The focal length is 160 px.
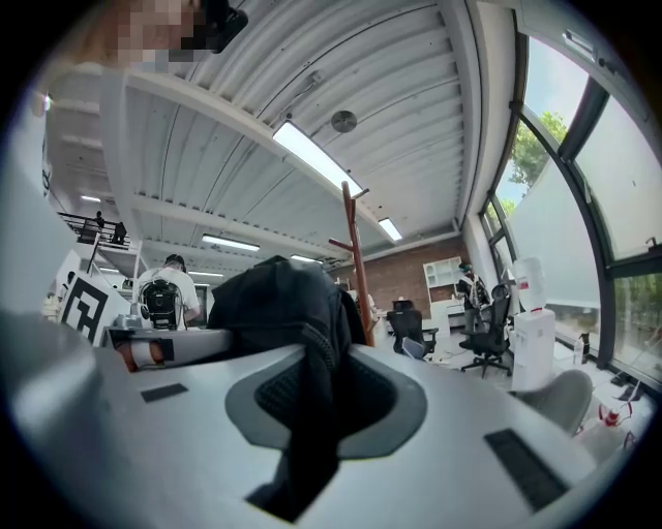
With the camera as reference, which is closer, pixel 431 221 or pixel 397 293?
pixel 431 221

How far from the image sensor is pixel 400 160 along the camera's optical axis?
70.84 inches

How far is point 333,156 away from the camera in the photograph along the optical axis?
66.92 inches

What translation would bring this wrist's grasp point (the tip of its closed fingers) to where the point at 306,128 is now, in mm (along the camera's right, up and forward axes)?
(-269, 1461, 1185)

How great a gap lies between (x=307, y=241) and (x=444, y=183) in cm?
334.0

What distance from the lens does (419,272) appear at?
4.259 meters

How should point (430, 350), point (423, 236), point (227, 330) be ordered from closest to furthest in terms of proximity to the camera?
1. point (227, 330)
2. point (430, 350)
3. point (423, 236)

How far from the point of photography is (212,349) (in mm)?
116

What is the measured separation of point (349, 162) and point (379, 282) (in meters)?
3.909

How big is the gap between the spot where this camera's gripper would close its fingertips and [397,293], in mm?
4956

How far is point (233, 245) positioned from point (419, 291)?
4.890 meters

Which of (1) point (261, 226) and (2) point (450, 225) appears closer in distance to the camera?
(1) point (261, 226)

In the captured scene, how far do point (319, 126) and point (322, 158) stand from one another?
0.398 m

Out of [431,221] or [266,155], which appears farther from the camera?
[431,221]

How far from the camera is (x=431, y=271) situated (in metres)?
4.004

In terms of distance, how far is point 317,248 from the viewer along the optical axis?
4.462 metres

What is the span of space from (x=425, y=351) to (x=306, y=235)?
3.335 meters

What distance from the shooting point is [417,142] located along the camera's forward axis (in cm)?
149.1

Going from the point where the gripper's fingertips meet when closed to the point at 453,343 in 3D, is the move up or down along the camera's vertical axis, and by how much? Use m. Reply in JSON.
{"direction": "down", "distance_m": 1.609}

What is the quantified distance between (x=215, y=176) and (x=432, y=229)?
514.7cm

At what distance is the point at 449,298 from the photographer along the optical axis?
364.1cm

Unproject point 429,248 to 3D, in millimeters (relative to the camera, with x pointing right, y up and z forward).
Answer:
(2825, 490, 4147)

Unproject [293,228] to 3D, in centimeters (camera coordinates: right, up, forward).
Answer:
(-89.9, 81.1, 337.0)

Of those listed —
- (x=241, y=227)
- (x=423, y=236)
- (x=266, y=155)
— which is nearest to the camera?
(x=266, y=155)

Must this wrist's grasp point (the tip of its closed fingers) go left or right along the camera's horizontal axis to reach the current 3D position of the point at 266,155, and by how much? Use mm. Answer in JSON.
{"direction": "left", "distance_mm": 790}

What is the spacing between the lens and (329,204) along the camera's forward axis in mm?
2654

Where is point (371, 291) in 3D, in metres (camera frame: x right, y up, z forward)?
(1.277, -0.894, 5.072)
